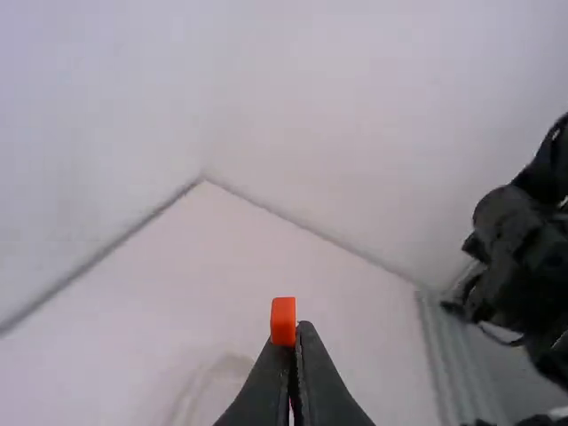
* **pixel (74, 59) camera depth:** 37.2 cm.
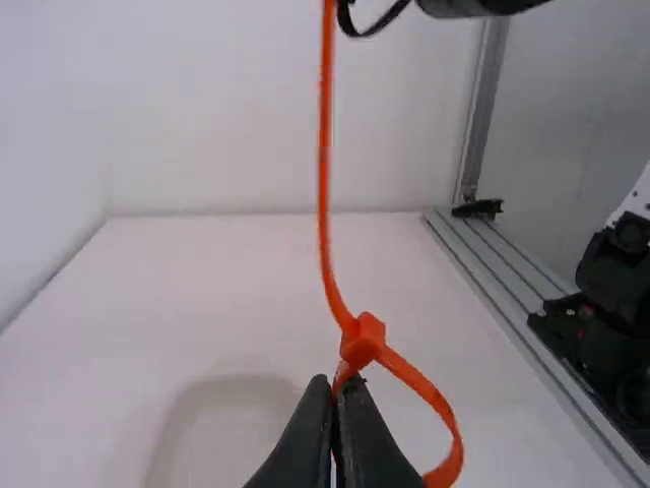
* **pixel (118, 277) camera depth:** 63.7 cm.
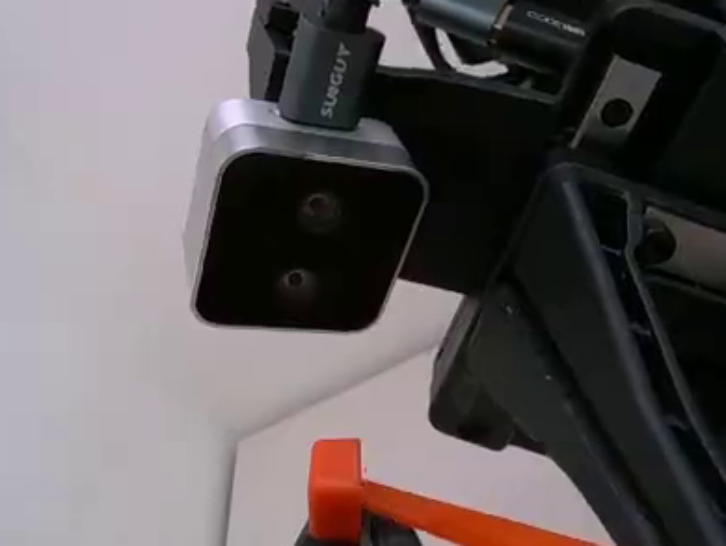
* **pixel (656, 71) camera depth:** 13.6 cm.
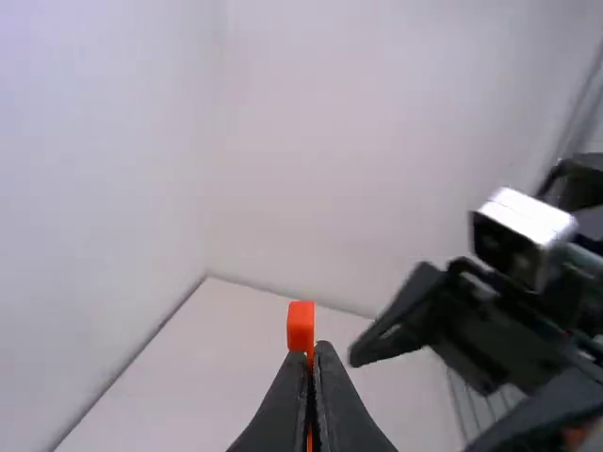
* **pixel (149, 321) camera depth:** 80.1 cm.
